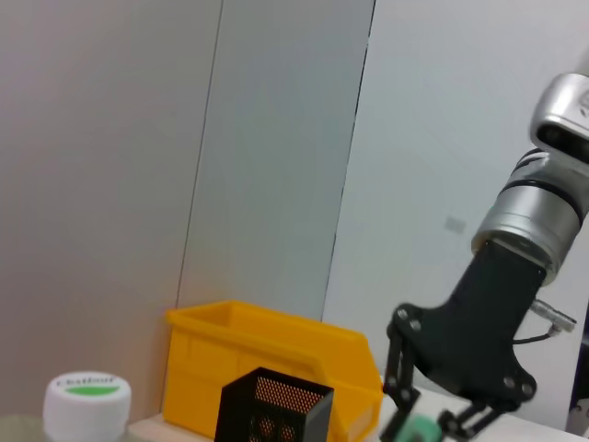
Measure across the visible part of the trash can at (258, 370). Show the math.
Actual span ≈ 23.7 cm
Edges: (167, 368), (378, 374)
Span in pixels = sqrt((378 - 167)^2 + (374 - 368)^2) = 211 px
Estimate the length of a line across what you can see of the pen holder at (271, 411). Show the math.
Actual span ≈ 9.3 cm
Edges: (220, 404), (331, 404)
Span in pixels = 331 - 220 = 111 px
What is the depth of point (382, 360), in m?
0.96
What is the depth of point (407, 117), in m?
0.95
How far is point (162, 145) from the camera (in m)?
0.57
